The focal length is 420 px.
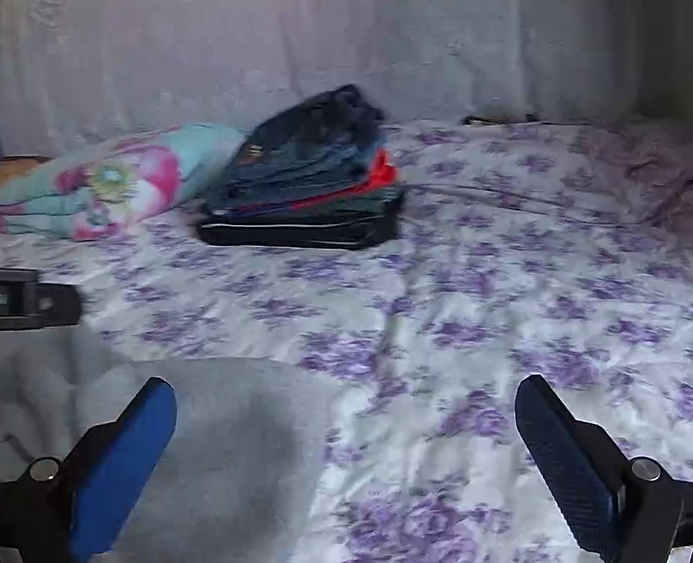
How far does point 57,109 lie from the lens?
35.57 inches

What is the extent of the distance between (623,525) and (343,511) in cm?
15.6

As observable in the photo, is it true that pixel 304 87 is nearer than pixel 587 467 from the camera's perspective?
No

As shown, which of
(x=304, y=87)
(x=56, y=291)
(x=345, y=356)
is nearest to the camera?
(x=56, y=291)

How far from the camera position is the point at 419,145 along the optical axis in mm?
706

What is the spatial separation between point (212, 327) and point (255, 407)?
0.18m

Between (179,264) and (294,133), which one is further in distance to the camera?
(294,133)

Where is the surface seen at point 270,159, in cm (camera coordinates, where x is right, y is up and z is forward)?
(-9.7, 15.6, 52.3)

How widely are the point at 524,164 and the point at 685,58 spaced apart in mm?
463

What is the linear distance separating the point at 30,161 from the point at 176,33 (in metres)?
0.51

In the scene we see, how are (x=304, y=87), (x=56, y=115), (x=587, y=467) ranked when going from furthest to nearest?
(x=56, y=115) > (x=304, y=87) > (x=587, y=467)

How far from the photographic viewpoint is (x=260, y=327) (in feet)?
1.13

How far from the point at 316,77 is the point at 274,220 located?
422 millimetres

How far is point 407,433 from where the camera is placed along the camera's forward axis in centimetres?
23.5

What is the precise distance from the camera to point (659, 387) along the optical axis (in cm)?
23.0

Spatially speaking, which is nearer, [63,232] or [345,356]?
[345,356]

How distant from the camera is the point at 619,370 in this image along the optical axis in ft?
0.84

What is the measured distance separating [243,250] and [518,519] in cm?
43.6

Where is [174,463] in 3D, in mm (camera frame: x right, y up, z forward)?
(-77, -83, 167)

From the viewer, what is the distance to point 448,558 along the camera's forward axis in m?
0.15

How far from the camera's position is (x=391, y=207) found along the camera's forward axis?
0.56m

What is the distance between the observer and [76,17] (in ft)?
2.54

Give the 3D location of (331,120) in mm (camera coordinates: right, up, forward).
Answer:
(-18, 194, 485)
